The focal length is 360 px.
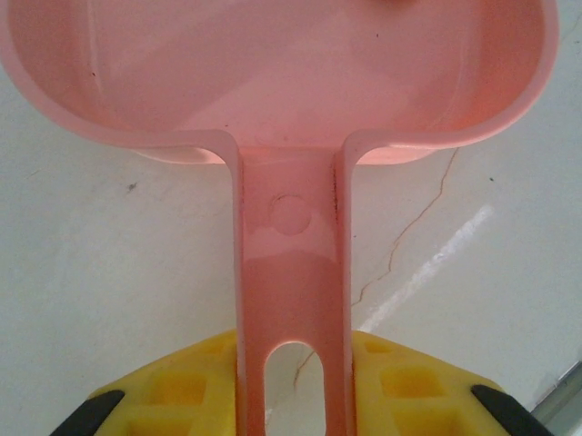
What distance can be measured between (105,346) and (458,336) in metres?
0.11

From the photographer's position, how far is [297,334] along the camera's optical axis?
0.08 metres

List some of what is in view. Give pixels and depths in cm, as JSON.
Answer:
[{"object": "pink dustpan", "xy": [291, 82], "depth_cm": 11.5}]

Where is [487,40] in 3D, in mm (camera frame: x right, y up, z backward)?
(62, 56, -111)

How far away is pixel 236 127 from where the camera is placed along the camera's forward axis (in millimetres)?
113

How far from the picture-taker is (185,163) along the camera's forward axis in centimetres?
11.2

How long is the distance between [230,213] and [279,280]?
0.04m

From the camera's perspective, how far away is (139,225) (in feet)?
0.36

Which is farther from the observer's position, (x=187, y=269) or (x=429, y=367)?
(x=187, y=269)

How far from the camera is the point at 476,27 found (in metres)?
0.12

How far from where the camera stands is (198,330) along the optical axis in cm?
11.2

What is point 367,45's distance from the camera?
116 mm

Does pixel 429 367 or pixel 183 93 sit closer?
pixel 429 367

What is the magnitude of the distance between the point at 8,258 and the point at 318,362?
101mm

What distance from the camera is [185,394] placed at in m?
0.07

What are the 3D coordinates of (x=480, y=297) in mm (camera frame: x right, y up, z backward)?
(64, -27, -121)

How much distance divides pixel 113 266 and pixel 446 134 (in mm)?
100

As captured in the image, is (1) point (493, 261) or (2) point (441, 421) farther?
(1) point (493, 261)
